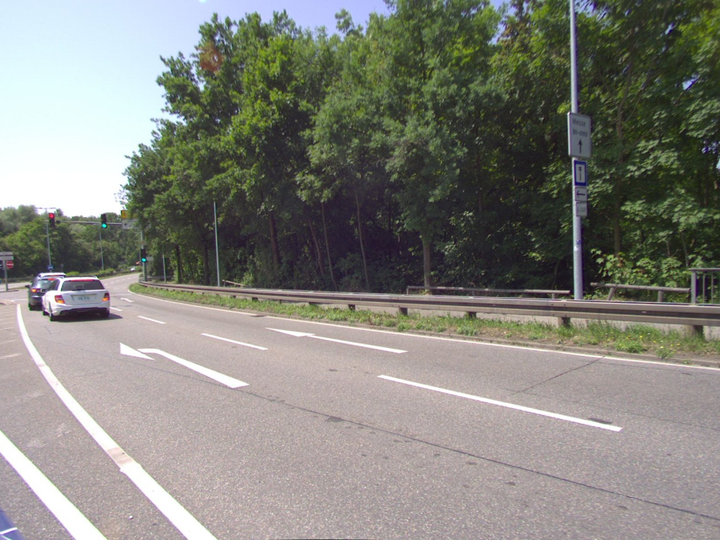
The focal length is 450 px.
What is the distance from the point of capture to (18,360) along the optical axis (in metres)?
7.69

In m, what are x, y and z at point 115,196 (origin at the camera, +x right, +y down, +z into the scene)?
(-17.01, -4.94, 30.05)

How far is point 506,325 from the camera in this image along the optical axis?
956 centimetres

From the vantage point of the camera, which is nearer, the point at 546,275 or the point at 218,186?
the point at 546,275

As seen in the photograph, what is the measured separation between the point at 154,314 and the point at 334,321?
25.7ft

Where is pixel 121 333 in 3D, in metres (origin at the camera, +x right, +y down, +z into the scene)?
(-6.19, 1.61, 11.24)

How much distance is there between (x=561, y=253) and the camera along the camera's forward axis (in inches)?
515

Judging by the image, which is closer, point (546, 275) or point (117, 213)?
point (546, 275)

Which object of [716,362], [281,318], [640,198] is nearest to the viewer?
[716,362]

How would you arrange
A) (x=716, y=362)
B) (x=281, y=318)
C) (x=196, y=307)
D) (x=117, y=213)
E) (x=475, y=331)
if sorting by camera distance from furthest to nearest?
(x=117, y=213)
(x=196, y=307)
(x=281, y=318)
(x=475, y=331)
(x=716, y=362)

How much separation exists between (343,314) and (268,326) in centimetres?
209

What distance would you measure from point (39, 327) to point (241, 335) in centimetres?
714

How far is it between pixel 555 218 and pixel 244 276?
19355mm

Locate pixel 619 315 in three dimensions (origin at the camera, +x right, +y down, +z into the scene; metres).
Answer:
(4.41, 0.75, 8.02)

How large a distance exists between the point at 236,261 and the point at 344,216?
9716 mm

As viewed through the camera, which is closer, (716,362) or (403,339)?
(716,362)

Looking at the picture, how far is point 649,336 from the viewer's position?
25.4 feet

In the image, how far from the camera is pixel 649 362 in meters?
6.93

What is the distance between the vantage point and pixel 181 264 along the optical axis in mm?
42098

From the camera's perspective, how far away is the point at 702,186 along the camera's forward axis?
1832 centimetres

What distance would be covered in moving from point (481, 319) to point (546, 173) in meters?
7.17

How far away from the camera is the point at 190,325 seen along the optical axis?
12.8 meters

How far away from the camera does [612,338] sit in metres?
8.09
